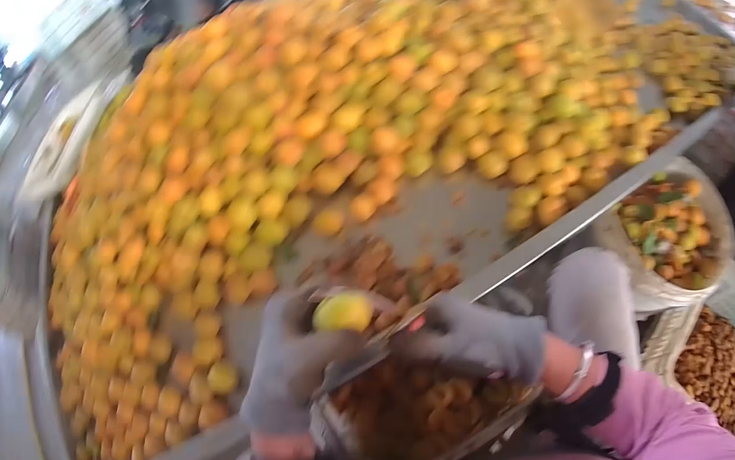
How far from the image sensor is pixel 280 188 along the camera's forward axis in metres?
0.522

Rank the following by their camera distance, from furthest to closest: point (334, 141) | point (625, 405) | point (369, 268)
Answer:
point (334, 141) > point (369, 268) > point (625, 405)

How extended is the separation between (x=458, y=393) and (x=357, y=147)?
0.415m

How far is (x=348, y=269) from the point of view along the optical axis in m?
0.471

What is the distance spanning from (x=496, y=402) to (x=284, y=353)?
0.421m

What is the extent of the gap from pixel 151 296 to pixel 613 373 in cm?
64.4

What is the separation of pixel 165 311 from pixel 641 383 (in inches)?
25.21

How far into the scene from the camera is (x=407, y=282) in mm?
448

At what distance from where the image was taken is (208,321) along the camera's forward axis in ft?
1.569

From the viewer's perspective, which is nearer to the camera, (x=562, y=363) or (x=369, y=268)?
(x=562, y=363)

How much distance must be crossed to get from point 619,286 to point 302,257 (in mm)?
438

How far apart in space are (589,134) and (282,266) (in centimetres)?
52.3

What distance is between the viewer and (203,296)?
49.1 cm

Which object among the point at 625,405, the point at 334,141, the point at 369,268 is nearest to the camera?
the point at 625,405

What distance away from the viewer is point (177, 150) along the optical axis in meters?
0.495

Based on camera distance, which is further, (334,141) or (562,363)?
(334,141)

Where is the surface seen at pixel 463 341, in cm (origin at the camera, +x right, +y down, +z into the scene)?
(7.8, 9.1, 27.5)

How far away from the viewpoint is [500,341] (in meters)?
0.272

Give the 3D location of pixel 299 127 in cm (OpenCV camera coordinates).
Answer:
(-10.7, -15.6, 52.4)

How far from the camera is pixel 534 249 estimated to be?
1.362ft

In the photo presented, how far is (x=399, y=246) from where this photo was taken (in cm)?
49.3

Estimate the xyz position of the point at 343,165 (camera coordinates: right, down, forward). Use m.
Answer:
(-0.037, -0.096, 0.525)
